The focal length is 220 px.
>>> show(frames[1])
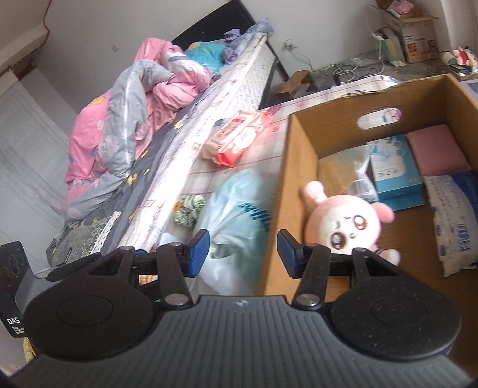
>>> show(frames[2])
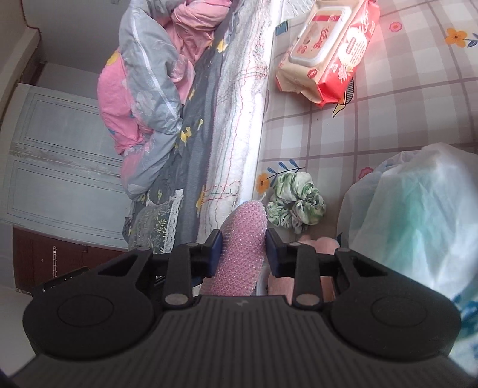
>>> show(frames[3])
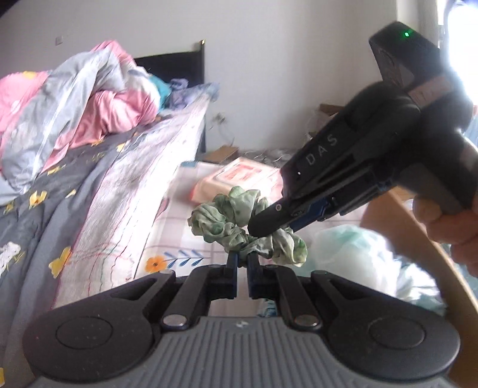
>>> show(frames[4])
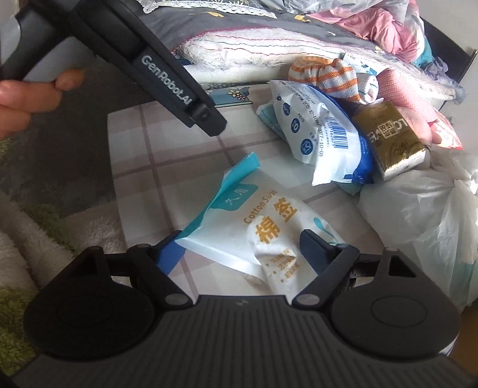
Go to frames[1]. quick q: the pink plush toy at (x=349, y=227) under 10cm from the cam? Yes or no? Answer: No
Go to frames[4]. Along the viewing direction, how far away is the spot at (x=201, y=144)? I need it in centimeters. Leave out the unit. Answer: 22.6
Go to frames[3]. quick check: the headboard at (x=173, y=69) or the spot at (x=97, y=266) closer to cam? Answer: spot at (x=97, y=266)
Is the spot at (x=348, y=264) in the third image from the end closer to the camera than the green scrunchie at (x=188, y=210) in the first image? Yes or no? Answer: Yes
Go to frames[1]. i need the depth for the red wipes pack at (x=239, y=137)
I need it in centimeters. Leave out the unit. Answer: 56.0
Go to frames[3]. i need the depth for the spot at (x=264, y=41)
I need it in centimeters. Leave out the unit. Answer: 146.0
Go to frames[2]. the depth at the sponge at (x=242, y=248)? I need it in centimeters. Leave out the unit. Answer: 11.9
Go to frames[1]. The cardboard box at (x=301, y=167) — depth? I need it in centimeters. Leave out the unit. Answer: 32.1
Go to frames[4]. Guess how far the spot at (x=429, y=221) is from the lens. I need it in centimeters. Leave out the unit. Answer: 14.4
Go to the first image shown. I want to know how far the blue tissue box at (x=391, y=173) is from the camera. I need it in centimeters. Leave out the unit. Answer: 27.8
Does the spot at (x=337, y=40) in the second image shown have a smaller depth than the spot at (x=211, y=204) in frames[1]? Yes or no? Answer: Yes
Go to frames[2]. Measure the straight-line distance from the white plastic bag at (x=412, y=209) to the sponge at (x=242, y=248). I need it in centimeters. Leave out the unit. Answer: 10.1
